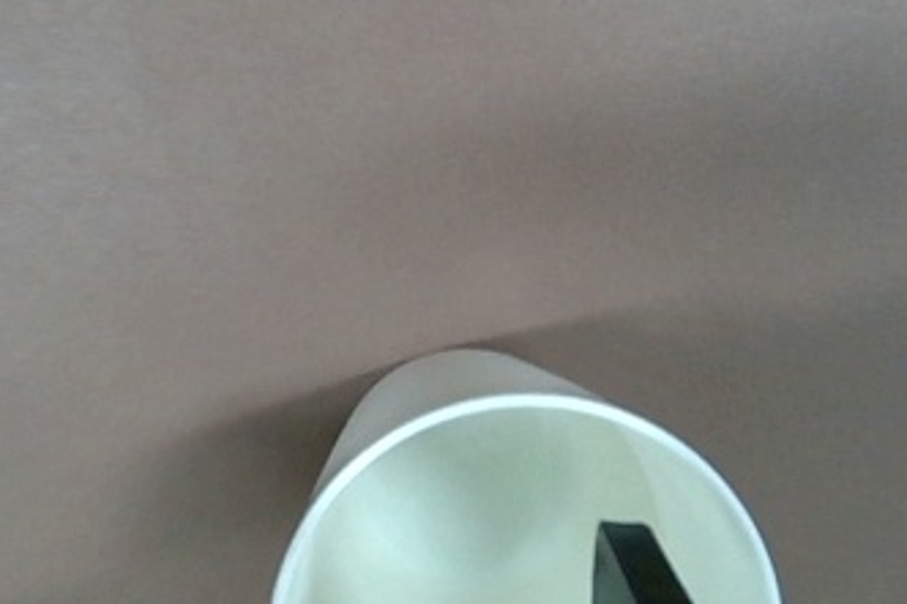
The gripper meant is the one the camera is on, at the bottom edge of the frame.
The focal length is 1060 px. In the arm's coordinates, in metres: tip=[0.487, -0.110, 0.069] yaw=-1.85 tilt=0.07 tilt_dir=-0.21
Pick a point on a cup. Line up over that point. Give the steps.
Cup: pixel (457, 578)
Where the gripper would land: (281, 579)
Gap right in the image ~ 0.033 m
Gap up in the image ~ -0.029 m
Image right, in the arm's axes = (cos(yaw), sin(yaw)) = (cos(-1.85), sin(-1.85)) = (-0.276, -0.961)
Image up, in the arm's axes = (-sin(yaw), cos(yaw)) = (0.961, -0.276)
Move = gap right * image right + gap up * image up = 0.033 * (-0.276, -0.961) + (-0.029) * (0.961, -0.276) = (-0.037, -0.024) m
New position = tip + move = (0.487, -0.110) + (-0.037, -0.024) = (0.450, -0.134) m
Length of the move = sqrt((-0.037)**2 + (-0.024)**2) = 0.044 m
Already lined up (within 0.02 m)? 0.044 >= 0.02, so no
